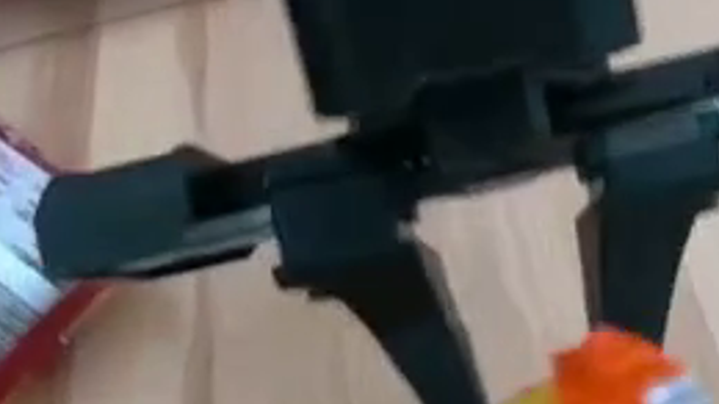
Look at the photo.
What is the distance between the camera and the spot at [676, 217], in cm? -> 17.0
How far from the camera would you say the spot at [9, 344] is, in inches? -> 11.4
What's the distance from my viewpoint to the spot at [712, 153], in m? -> 0.169
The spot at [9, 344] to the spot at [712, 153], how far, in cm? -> 22.0
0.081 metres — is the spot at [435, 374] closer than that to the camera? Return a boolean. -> False
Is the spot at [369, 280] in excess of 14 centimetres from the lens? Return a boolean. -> True
